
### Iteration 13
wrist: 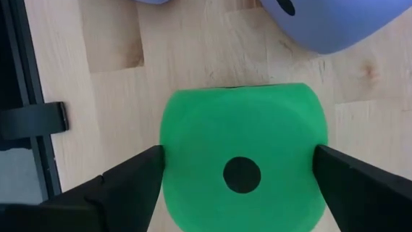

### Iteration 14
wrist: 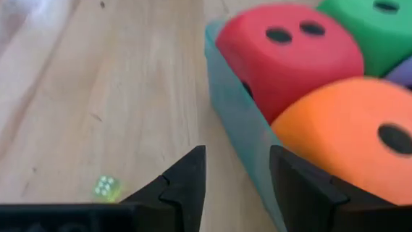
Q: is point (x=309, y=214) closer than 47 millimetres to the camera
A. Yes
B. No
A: B
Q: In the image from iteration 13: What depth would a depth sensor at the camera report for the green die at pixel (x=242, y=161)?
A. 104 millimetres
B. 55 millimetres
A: A
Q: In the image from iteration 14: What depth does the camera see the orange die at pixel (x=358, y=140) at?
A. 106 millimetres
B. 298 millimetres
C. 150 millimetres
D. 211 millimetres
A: A
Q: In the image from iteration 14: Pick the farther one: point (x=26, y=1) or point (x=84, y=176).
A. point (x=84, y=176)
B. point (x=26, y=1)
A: B
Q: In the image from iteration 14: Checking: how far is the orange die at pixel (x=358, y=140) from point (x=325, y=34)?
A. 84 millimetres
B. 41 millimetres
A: A
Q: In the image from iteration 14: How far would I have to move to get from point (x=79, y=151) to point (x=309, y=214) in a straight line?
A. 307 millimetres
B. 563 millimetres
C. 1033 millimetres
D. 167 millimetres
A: D
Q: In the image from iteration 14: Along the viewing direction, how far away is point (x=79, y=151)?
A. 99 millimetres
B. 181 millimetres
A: B
